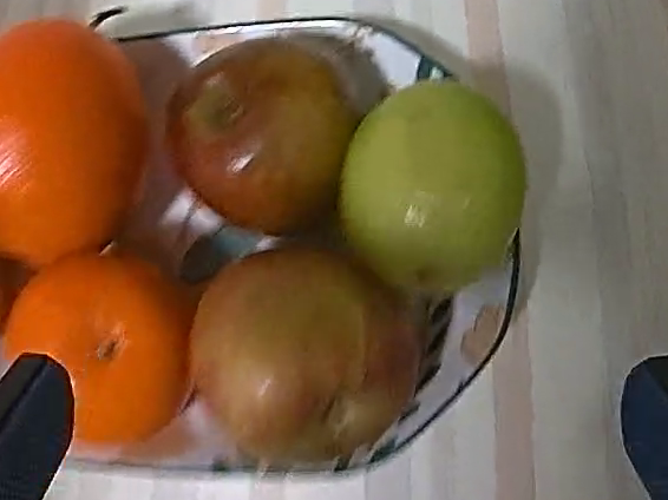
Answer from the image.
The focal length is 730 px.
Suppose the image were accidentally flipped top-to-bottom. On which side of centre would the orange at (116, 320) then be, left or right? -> left
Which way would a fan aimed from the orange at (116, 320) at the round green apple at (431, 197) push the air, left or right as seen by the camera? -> right
